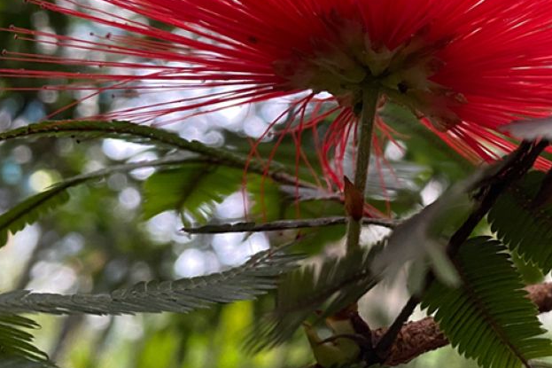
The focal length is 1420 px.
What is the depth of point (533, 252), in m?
0.130
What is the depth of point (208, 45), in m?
0.144
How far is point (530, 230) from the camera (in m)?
0.131
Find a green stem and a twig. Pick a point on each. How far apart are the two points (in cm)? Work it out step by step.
Green stem: at (363, 158), depth ~ 13.3 cm
Twig: at (282, 225), depth ~ 13.0 cm
Difference in the image plane ~ 0.9 cm
Depth difference = 13.3 - 13.0 = 0.3 cm
Distance = sqrt(difference in the image plane**2 + depth difference**2) = sqrt(0.9**2 + 0.3**2) = 0.9 cm
